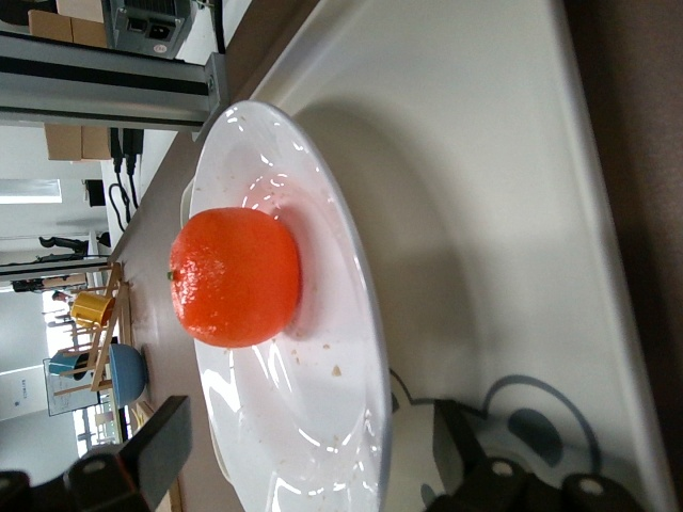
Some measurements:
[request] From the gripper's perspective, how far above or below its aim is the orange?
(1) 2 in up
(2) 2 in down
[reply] 1
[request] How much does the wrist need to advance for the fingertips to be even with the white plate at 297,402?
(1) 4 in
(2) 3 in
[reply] 2
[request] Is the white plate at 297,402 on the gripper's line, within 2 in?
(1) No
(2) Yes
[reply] 2
